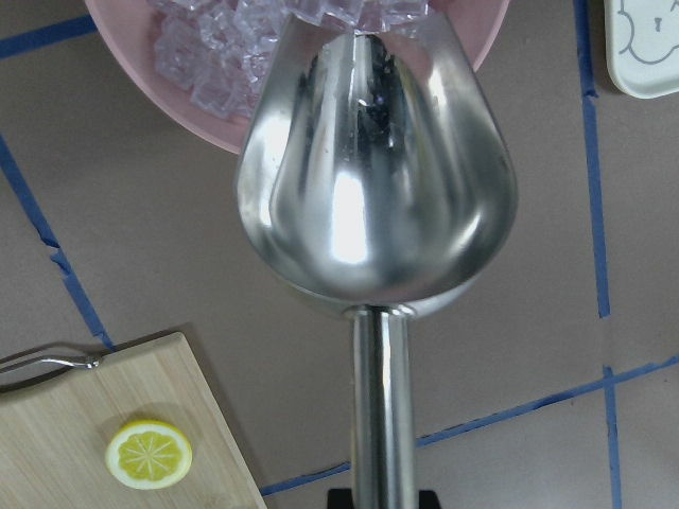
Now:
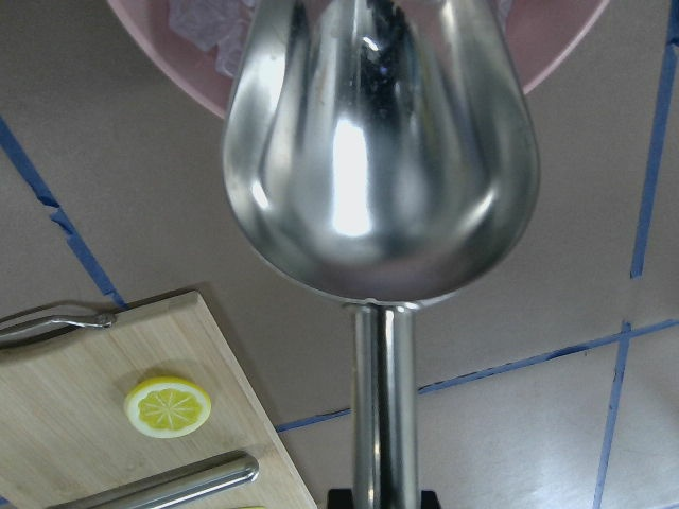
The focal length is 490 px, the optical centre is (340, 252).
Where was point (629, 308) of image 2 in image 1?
[606, 350]
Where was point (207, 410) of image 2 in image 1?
[188, 459]
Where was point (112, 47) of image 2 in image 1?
[115, 106]
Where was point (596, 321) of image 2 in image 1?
[576, 365]
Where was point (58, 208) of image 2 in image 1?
[58, 249]
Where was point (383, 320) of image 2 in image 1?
moved
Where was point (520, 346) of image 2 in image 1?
[503, 393]
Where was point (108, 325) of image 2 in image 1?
[95, 364]
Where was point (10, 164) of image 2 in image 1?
[20, 208]
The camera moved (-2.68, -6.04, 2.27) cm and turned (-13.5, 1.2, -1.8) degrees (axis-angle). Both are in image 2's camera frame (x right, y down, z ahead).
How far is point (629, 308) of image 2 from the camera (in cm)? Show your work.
In image 1: (606, 350)
Lens distortion: small
With the camera's turn undone = (606, 350) rotated by (13.5, -1.2, 1.8) degrees = (586, 241)
Disparity in y = 241 - 308 = -67 px
Pixels from centre = 241 - 252 = -11 px
Depth = (focal length * move down - pixels from centre * move ahead) / disparity = (490 * (-6.04) - (-11) * 2.27) / (-67) = (-2959.6 - (-24.97)) / (-67) = -2934.63 / (-67) = 43.8 cm
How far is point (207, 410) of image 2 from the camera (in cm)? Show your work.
In image 1: (188, 459)
Lens distortion: small
With the camera's turn undone = (188, 459) rotated by (13.5, -1.2, 1.8) degrees = (183, 329)
Disparity in y = 329 - 410 = -81 px
Pixels from centre = 329 - 252 = 77 px
Depth = (focal length * move down - pixels from centre * move ahead) / disparity = (490 * (-6.04) - 77 * 2.27) / (-81) = (-2959.6 - 174.79) / (-81) = -3134.39 / (-81) = 38.7 cm
